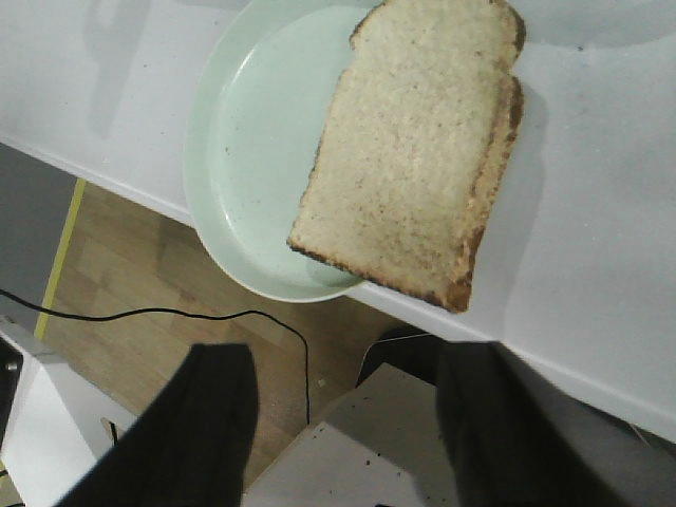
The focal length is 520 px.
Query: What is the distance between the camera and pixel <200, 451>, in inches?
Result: about 3.3 inches
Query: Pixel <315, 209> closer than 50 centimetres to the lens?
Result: yes
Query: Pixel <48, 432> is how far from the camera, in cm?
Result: about 43.4 centimetres
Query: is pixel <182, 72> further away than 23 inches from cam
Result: no
